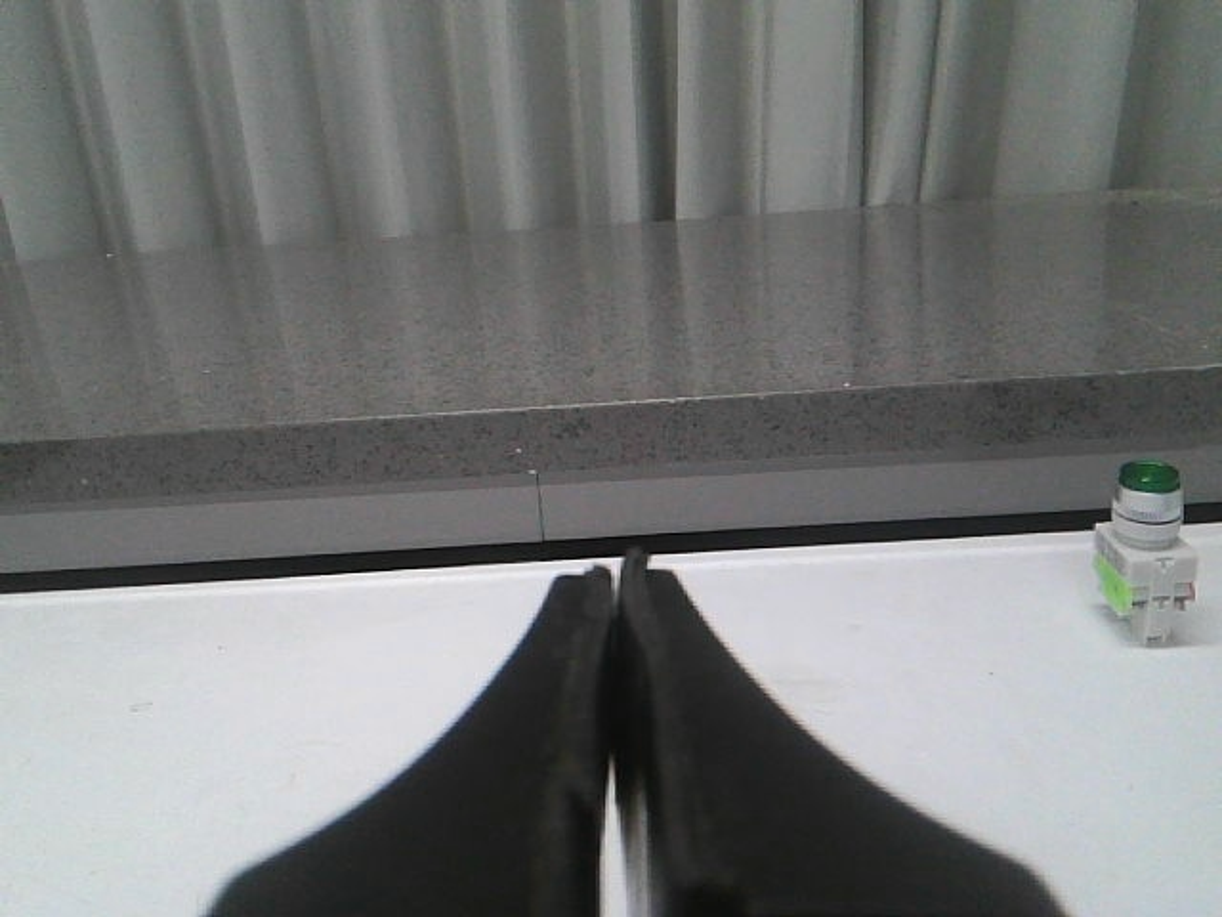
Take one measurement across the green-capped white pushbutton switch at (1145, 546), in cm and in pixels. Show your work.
Actual size ≈ 8.3 cm
Edge pixels: (1145, 461), (1145, 640)
Size in pixels = 640 − 461 = 179 px
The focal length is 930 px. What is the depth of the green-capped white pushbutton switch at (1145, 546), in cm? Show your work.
Depth = focal length × actual size / size in pixels = 930 × 8.3 / 179 = 43.1 cm
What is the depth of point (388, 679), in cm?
44.8
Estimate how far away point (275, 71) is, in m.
1.078
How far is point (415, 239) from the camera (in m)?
1.110
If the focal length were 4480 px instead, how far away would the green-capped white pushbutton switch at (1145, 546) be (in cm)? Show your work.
Depth = focal length × actual size / size in pixels = 4480 × 8.3 / 179 = 207.7 cm
